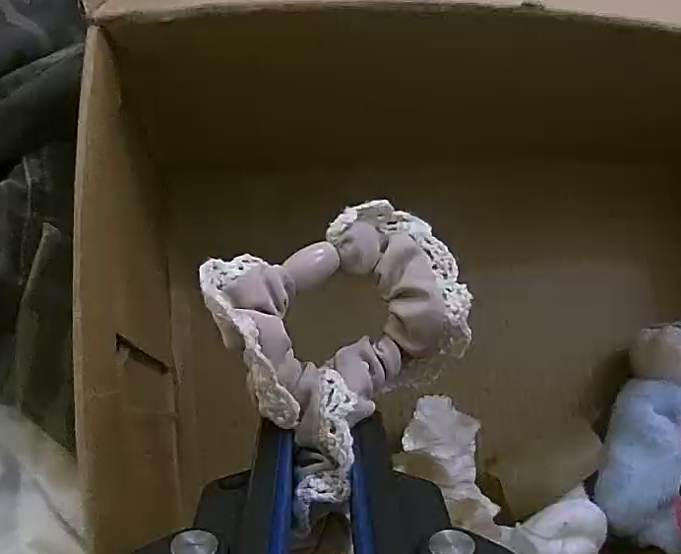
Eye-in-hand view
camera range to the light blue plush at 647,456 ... 20.1 centimeters
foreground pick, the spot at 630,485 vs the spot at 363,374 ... the spot at 363,374
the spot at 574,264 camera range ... 25.2 centimeters
